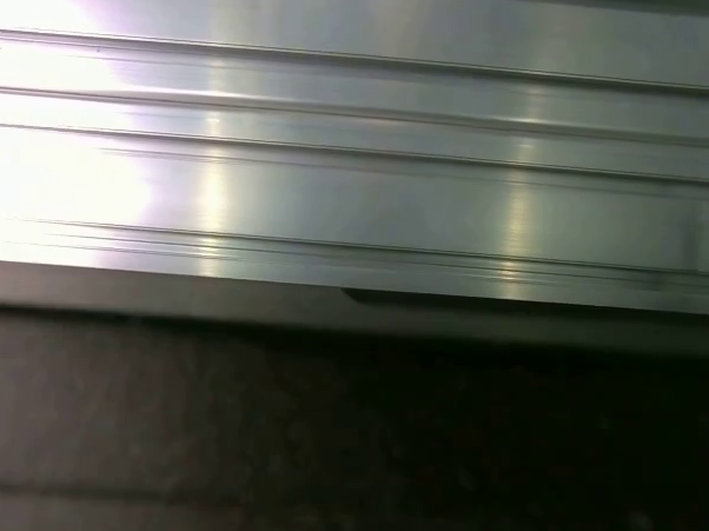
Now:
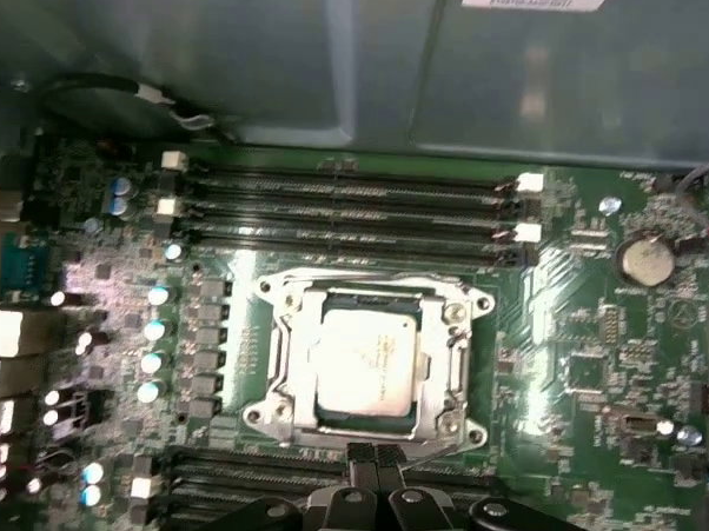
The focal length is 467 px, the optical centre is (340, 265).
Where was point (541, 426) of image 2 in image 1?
out of view
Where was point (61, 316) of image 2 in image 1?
out of view
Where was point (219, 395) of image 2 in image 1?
out of view
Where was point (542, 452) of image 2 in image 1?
out of view
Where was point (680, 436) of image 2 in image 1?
out of view
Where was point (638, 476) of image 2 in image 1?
out of view
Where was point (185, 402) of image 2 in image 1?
out of view
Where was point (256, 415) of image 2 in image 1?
out of view
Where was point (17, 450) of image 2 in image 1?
out of view
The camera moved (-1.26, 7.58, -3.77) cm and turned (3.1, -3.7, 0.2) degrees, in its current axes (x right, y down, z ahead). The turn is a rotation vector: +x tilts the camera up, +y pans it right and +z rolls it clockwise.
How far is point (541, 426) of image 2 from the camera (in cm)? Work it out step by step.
Match in image 1: out of view, so can't triangulate
Estimated depth ≈ 19.5 cm
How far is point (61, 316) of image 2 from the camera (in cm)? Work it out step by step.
Match in image 1: out of view, so can't triangulate
Estimated depth ≈ 20.6 cm
